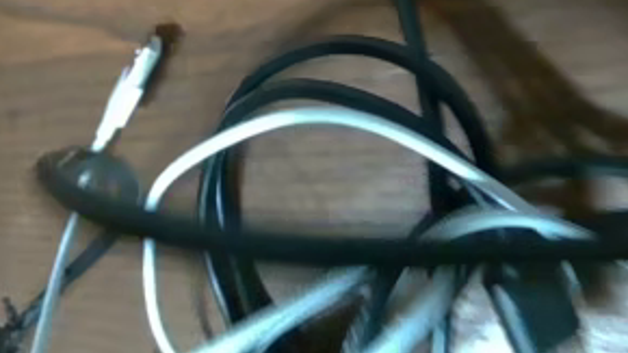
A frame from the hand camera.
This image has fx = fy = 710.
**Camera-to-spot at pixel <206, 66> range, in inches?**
Looks like 7.7 inches.

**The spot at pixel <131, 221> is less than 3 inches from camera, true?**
no

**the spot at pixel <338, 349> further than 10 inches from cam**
no

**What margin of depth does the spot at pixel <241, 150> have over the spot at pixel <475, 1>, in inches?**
It's 1.4 inches farther away.

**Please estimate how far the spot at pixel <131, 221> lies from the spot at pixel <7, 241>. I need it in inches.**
Best guess: 2.4 inches.

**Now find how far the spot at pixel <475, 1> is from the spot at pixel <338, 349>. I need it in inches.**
Around 3.8 inches.

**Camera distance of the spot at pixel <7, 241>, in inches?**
Around 9.7 inches.

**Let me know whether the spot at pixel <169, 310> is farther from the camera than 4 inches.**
yes

